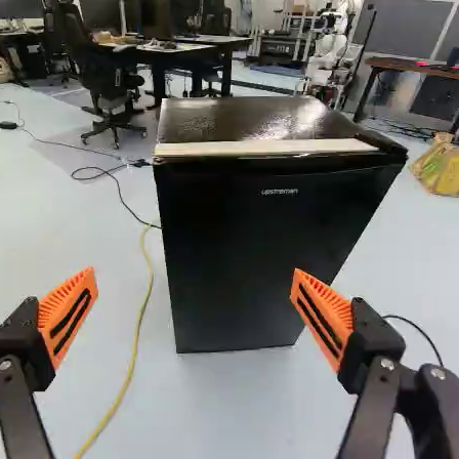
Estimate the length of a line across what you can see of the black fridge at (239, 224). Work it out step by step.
True span ≈ 44.8 cm
Endpoints: (162, 226), (369, 221)
Span in pixels = √((369 - 162)² + (226 - 221)²) = 207 px
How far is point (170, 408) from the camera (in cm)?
79.3
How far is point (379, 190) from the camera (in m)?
0.479
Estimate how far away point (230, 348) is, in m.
0.915
